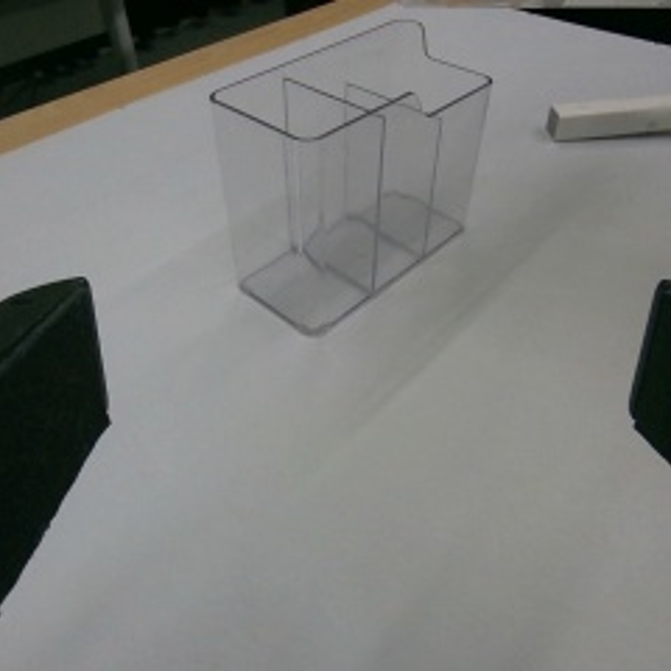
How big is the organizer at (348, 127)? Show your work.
Actual size ≈ 13.4 cm
Opposite edges: (229, 226), (482, 128)
Apparent size = sqrt((482 - 229)^2 + (226 - 128)^2) = 271 px
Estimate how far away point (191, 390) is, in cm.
27.1
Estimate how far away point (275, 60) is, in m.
0.541
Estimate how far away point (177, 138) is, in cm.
43.9
